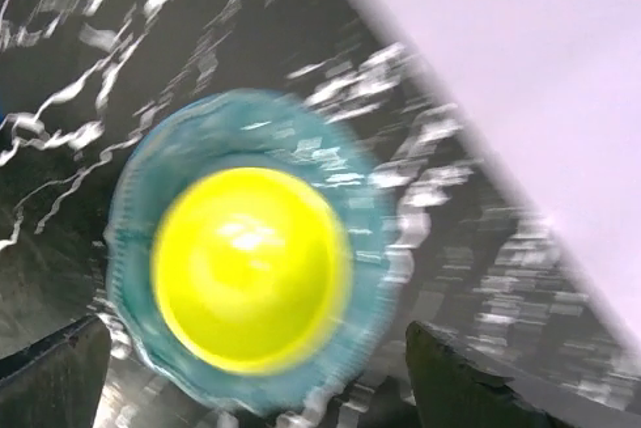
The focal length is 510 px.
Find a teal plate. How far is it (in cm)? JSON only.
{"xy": [236, 128], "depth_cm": 33.1}
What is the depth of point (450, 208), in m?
0.461
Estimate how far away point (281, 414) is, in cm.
39.0
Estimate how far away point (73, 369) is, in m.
0.120
